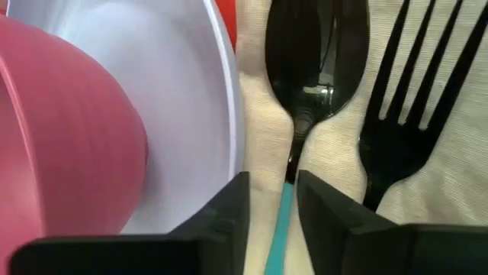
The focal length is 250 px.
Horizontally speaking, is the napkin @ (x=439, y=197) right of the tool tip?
Yes.
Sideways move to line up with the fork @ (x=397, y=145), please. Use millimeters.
Right 48 millimeters.
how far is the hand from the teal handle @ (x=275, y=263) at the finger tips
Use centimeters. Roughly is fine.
5 centimeters.
